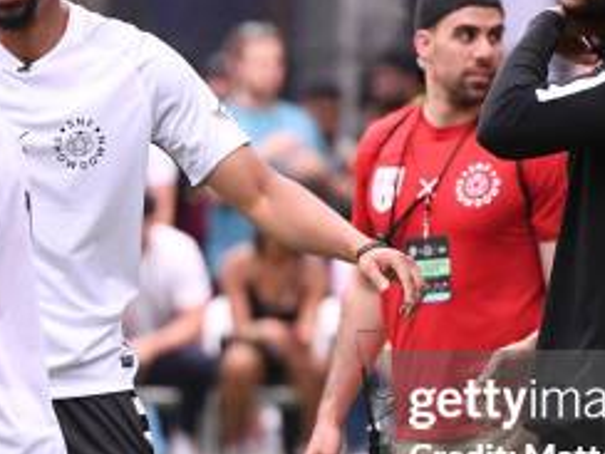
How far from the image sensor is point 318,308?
3119 centimetres

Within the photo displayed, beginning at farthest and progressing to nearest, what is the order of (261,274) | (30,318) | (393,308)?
(261,274) → (393,308) → (30,318)

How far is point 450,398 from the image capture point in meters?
15.2

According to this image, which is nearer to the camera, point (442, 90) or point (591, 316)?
point (591, 316)

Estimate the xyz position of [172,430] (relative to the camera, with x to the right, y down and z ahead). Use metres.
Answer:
(-0.67, 1.05, 31.77)

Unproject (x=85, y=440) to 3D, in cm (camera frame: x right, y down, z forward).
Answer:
(-46, 45, 1297)

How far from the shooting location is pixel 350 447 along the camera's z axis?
31.0m

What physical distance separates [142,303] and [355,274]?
16699 millimetres

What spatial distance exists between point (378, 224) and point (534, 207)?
675 millimetres

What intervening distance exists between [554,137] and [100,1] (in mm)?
43630

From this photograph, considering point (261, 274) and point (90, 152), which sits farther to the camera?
point (261, 274)

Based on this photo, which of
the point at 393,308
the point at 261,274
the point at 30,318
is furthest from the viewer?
the point at 261,274

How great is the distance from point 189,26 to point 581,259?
1600 inches

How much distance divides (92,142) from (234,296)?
58.6 ft

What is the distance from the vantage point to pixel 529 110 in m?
12.4

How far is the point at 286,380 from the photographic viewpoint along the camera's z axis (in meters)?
31.2

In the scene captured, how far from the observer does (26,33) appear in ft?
43.9

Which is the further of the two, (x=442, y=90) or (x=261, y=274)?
(x=261, y=274)

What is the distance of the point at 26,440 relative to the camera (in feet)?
36.8

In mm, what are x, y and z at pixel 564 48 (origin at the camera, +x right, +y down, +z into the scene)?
(557, -380, 13125)

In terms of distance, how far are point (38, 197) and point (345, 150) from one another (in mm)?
21678

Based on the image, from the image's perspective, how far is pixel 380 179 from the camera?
15.7 m

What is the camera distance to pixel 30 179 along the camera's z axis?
1325 cm
